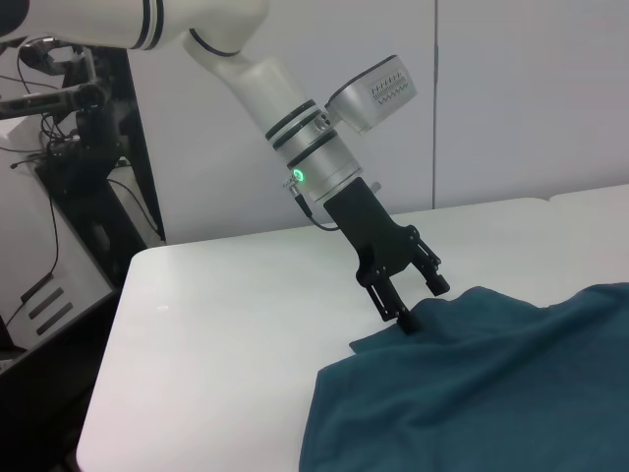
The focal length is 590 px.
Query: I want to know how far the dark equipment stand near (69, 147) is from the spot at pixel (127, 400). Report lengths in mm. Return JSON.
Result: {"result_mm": 947}
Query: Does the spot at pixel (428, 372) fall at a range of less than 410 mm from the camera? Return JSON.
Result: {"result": false}
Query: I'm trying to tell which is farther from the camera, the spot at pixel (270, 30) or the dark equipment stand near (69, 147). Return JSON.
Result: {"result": "dark equipment stand near (69, 147)"}
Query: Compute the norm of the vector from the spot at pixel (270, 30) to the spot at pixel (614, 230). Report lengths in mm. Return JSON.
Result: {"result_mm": 478}
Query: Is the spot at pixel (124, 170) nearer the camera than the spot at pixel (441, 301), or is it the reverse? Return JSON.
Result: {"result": "spot at pixel (441, 301)"}
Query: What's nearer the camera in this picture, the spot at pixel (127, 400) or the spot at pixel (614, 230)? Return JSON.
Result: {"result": "spot at pixel (127, 400)"}
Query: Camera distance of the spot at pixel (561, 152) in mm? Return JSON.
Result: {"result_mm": 825}
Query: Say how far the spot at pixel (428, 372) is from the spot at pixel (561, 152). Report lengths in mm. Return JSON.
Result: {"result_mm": 454}
